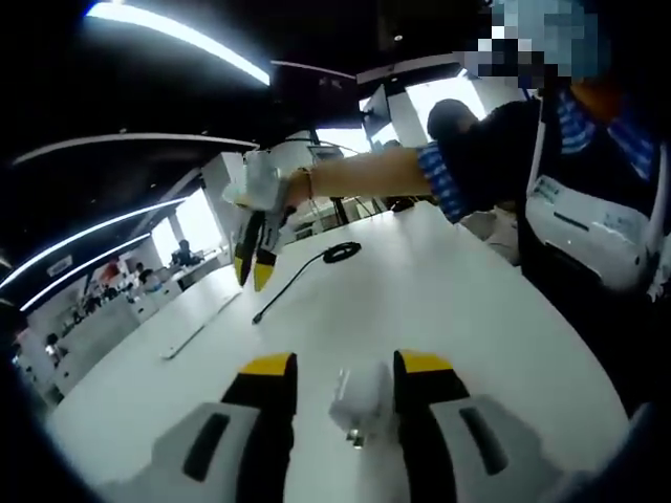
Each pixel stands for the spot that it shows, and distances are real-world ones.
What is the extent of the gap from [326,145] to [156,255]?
6.302 meters

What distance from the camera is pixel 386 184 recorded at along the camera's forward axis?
1.130 ft

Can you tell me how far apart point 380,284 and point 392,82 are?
5.019 m

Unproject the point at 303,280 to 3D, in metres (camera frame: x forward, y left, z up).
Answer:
(0.473, 0.081, -0.064)

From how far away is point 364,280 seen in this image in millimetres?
363

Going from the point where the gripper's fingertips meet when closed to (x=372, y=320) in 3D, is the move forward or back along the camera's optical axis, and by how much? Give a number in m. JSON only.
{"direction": "forward", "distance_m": 0.126}

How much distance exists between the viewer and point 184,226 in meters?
5.001

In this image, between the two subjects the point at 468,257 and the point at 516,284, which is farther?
the point at 468,257

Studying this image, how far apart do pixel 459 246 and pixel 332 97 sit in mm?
994

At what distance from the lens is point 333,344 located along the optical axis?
0.764 ft

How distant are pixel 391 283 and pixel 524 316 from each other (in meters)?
0.198

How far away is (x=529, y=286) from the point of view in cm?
17.2

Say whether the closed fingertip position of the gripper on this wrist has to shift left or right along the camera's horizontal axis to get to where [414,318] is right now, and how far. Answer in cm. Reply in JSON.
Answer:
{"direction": "right", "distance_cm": 8.2}

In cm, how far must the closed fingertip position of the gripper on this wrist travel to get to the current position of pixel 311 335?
15.3

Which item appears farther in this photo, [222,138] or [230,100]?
[222,138]

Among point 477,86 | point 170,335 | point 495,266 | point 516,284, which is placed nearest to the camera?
point 516,284

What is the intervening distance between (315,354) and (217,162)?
4.800m

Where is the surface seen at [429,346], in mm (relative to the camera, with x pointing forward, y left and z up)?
(176, -80, -87)

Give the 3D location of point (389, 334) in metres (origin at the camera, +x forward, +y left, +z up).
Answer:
(0.214, -0.050, -0.087)

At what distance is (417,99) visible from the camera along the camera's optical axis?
3648 mm

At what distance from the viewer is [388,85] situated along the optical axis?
3.669m

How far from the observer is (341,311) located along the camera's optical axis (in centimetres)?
29.4

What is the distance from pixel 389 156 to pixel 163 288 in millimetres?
2576

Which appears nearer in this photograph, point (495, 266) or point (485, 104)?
point (495, 266)

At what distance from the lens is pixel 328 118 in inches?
37.61

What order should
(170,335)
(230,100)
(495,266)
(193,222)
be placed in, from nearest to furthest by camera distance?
(495,266) < (170,335) < (230,100) < (193,222)

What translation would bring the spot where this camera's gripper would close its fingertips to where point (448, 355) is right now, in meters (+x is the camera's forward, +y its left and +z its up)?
(0.031, -0.093, -0.038)
